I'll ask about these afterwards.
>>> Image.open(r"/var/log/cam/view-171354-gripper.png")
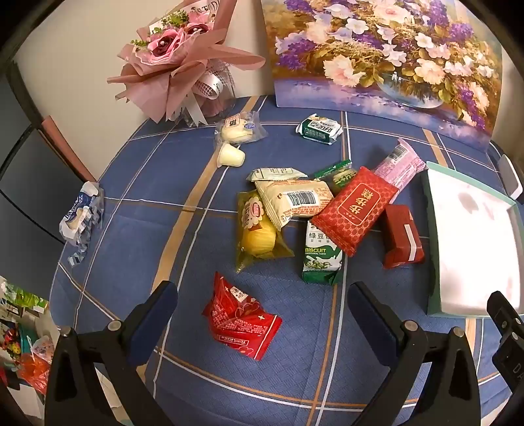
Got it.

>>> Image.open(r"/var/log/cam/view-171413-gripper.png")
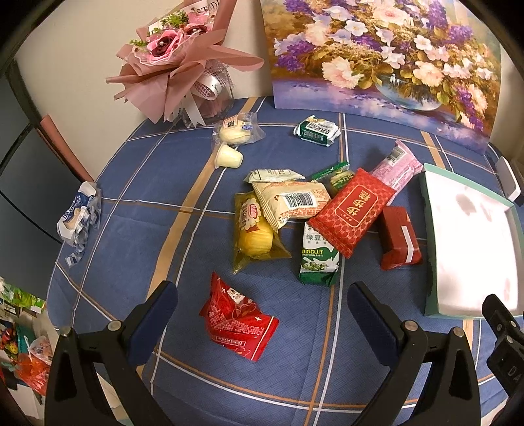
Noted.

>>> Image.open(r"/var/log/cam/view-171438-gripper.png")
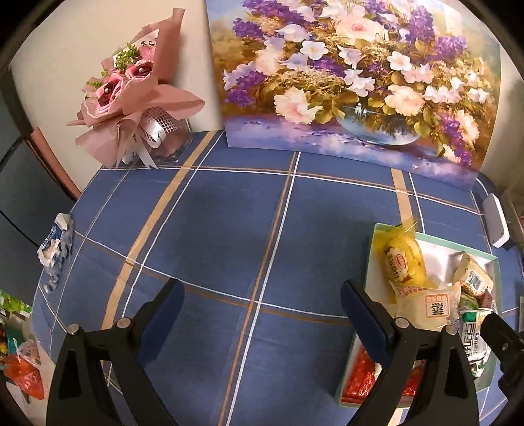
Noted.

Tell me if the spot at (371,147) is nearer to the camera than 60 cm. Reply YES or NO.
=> YES
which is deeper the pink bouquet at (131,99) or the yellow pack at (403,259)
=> the pink bouquet
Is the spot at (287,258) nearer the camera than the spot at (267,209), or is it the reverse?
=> the spot at (287,258)
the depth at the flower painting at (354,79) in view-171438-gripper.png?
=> 24 cm
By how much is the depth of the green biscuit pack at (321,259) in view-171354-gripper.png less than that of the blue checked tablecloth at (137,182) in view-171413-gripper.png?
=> 17 cm
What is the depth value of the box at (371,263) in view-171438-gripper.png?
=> 23 cm
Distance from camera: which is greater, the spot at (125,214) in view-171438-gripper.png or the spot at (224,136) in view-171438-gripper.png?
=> the spot at (224,136) in view-171438-gripper.png
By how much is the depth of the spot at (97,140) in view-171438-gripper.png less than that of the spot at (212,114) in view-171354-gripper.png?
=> 15 cm
